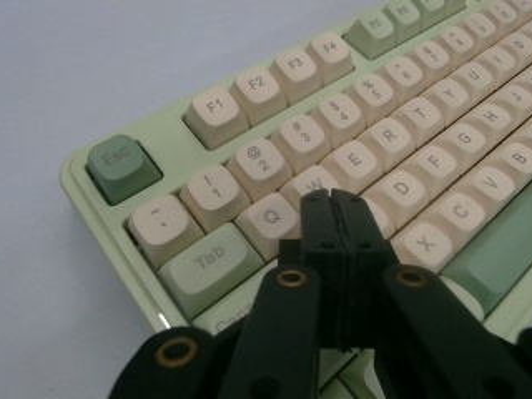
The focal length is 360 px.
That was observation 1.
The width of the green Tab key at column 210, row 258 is 0.7 in.
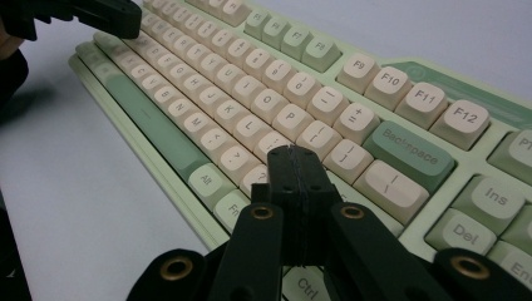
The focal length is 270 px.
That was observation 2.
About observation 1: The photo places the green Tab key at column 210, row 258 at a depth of 4.2 in.
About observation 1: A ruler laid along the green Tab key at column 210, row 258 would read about 1.1 in.
